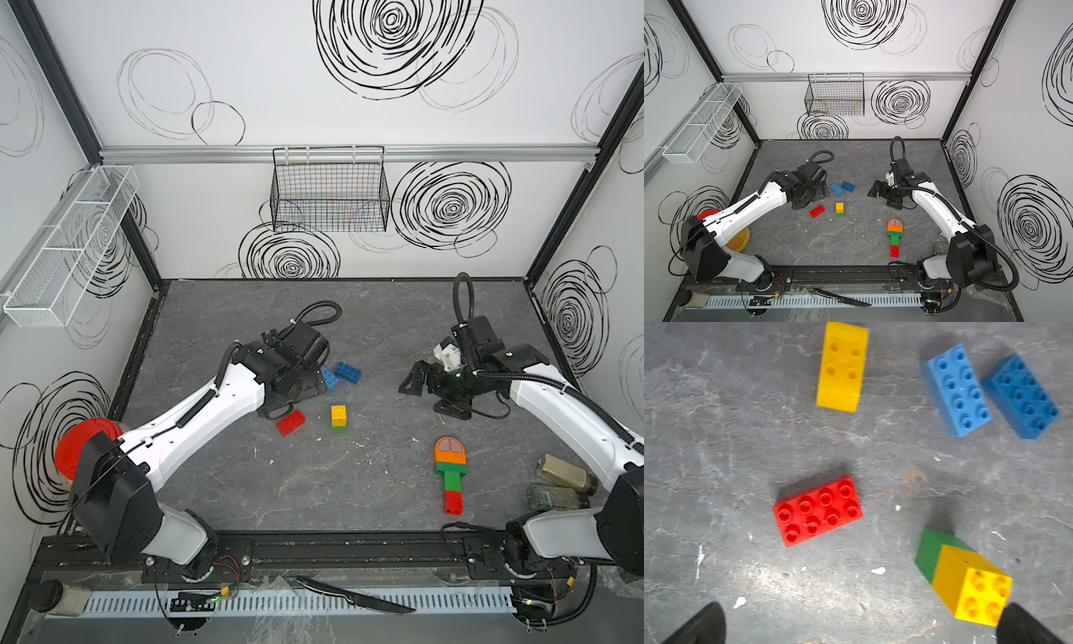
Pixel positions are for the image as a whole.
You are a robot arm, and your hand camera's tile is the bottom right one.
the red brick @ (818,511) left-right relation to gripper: Left.
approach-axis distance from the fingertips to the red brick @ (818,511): 0.113 m.
